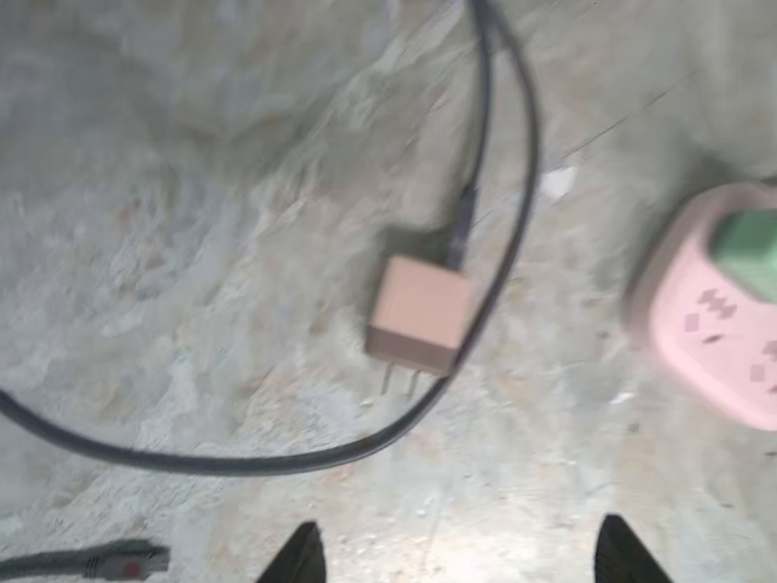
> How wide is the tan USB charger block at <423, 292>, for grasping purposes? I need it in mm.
41 mm
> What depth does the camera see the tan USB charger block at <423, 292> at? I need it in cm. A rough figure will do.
22 cm
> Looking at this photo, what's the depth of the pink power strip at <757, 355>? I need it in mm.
237 mm
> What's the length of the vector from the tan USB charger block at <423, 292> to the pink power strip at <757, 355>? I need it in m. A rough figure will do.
0.16 m
